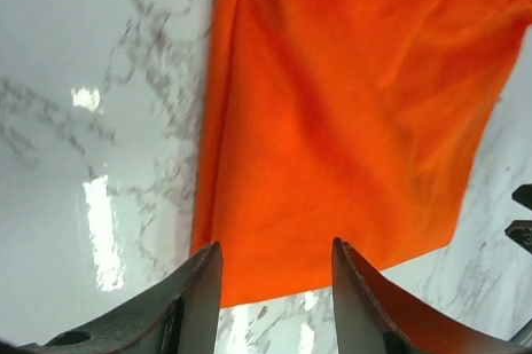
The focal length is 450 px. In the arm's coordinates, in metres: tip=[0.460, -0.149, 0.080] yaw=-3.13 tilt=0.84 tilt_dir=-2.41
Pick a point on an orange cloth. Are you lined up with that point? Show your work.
Orange cloth: pixel (368, 33)
Where the gripper would land, going straight down: (178, 197)
Gap right in the image ≈ 0.091 m
Gap up in the image ≈ 0.067 m
Image right, in the arm's axes = (cos(yaw), sin(yaw)) = (cos(-3.13), sin(-3.13)) = (-1.000, -0.012)
Image up, in the arm's axes = (-sin(yaw), cos(yaw)) = (0.012, -1.000)
Move = gap right × image right + gap up × image up = 0.091 × (-1.000, -0.012) + 0.067 × (0.012, -1.000) = (-0.090, -0.068) m
Goal = tip + move = (0.460, -0.149) + (-0.090, -0.068) = (0.370, -0.217) m
Distance to move = √((-0.090)² + (-0.068)²) = 0.113 m
Lined up (within 0.02 m)? 0.113 ≥ 0.02, so no
